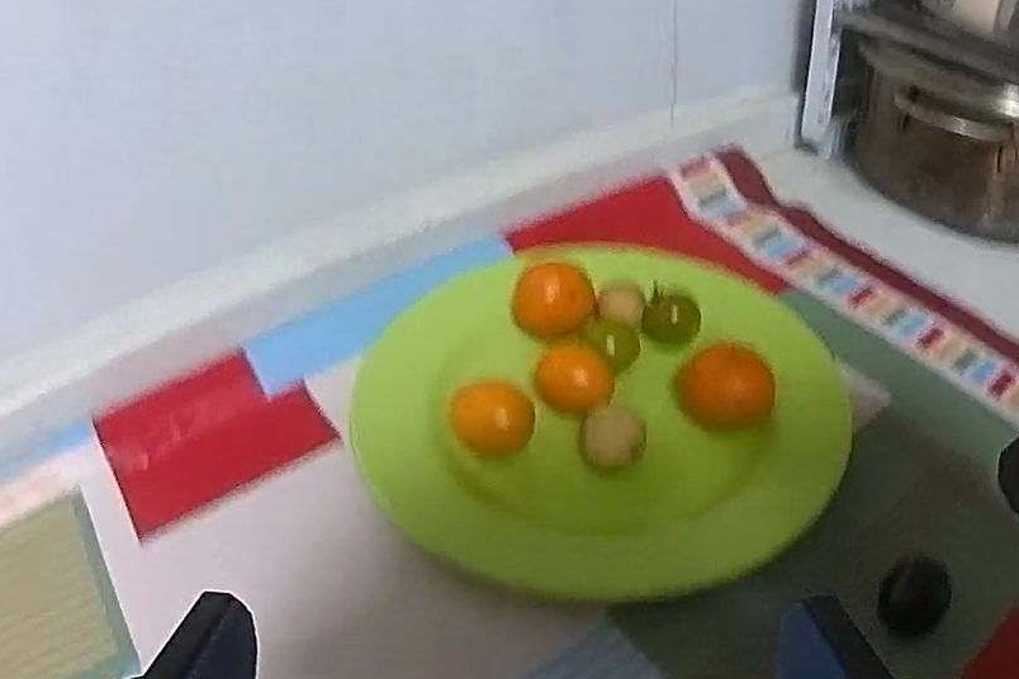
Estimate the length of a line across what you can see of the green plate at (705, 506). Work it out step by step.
Physical size ≈ 21.3 cm
Opposite edges: (354, 396), (848, 451)
Apparent size = √((848 - 354)² + (451 - 396)²) = 497 px
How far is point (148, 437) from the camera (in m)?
0.340
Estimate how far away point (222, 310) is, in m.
0.361
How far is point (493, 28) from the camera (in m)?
0.380
